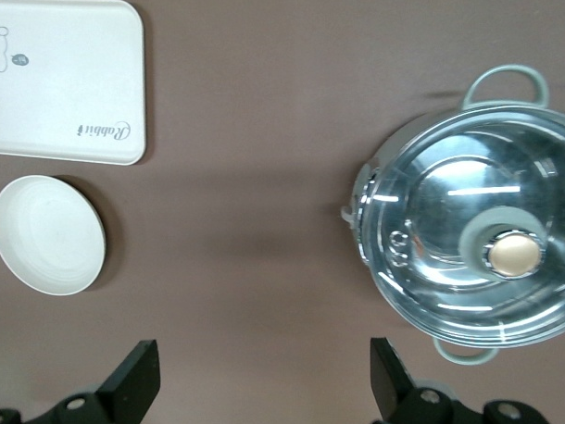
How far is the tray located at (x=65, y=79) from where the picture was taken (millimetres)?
531 millimeters.

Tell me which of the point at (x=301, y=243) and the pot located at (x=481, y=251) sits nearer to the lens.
The pot located at (x=481, y=251).

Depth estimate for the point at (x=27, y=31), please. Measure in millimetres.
526 millimeters.

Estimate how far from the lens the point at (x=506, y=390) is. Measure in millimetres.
511 millimeters.

